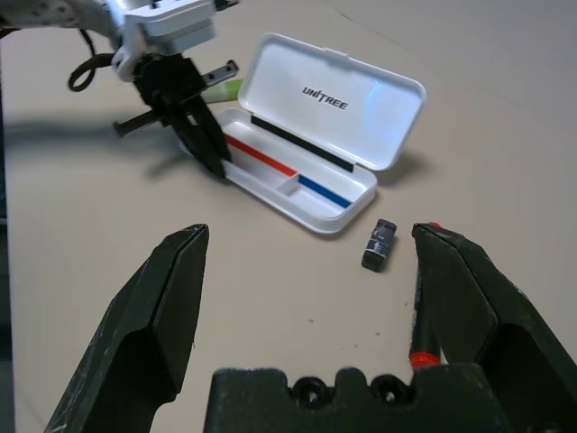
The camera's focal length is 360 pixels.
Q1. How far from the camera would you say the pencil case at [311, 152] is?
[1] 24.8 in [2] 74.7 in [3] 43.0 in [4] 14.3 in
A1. [4] 14.3 in

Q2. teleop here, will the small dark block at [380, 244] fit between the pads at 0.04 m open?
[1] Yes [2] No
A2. [1] Yes

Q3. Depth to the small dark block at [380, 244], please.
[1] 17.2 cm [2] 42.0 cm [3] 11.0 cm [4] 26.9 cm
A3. [4] 26.9 cm

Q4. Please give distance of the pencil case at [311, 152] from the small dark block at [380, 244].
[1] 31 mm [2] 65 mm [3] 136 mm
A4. [3] 136 mm

